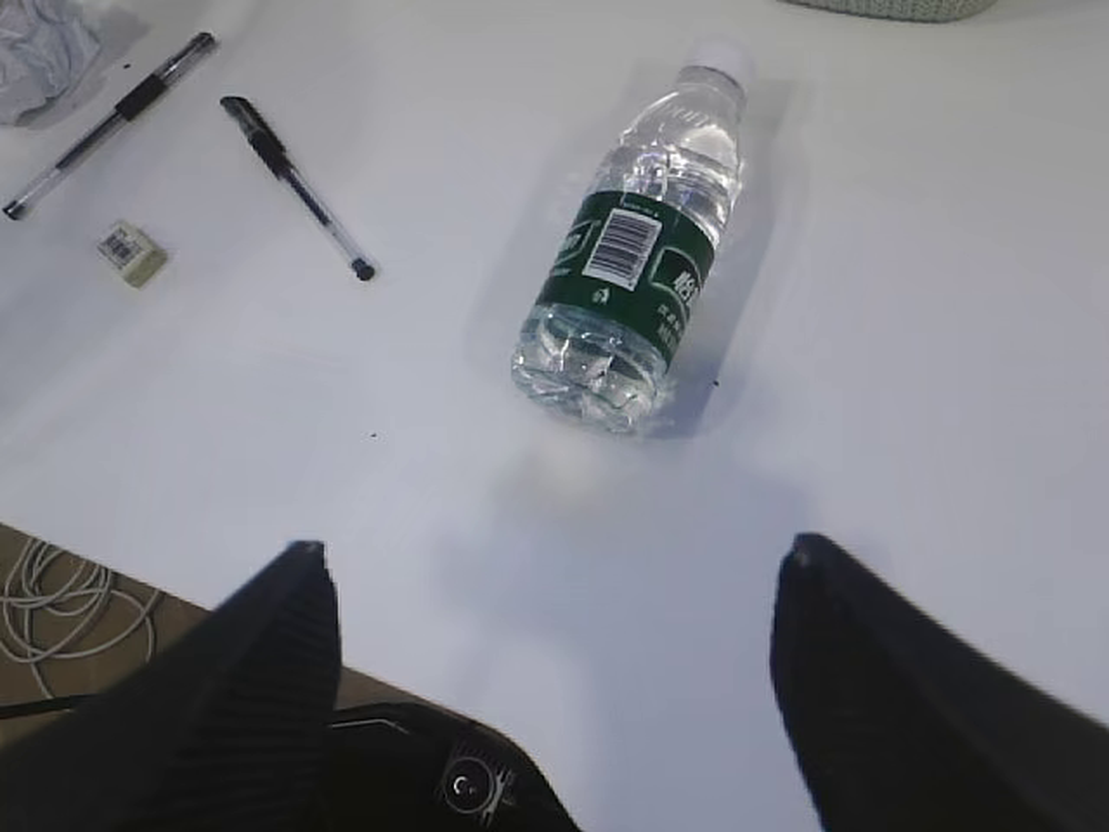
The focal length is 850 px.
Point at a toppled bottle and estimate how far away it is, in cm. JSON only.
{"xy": [631, 243], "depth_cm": 32.7}
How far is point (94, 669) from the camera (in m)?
1.179
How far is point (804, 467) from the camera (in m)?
0.340
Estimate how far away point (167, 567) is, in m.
0.379
